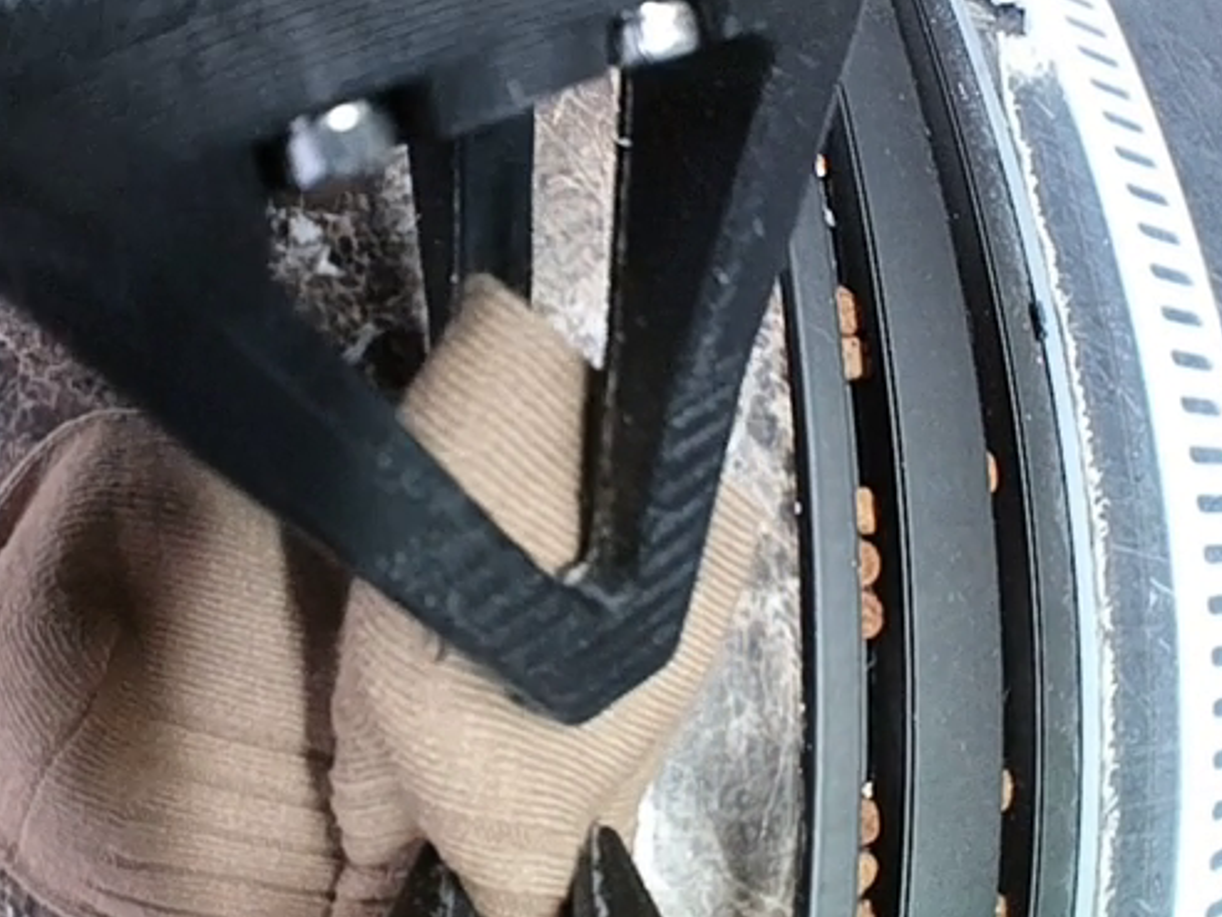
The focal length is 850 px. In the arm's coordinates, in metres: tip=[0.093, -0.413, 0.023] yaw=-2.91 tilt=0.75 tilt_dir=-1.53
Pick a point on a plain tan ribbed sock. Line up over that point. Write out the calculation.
Plain tan ribbed sock: at (443, 761)
Where the gripper would land: (522, 868)
Gap right in the image ~ -0.011 m
Gap up in the image ~ 0.015 m
Image right, in the arm's axes = (cos(yaw), sin(yaw)) = (cos(-2.91), sin(-2.91)) = (-0.973, -0.230)
Image up, in the arm's axes = (-sin(yaw), cos(yaw)) = (0.230, -0.973)
Move = gap right * image right + gap up * image up = -0.011 * (-0.973, -0.230) + 0.015 * (0.230, -0.973) = (0.014, -0.012) m
Goal = tip + move = (0.093, -0.413) + (0.014, -0.012) = (0.107, -0.425) m
Distance to move = sqrt(0.014**2 + (-0.012)**2) = 0.018 m
Lined up before moving (within 0.02 m)? 0.018 < 0.02, so yes
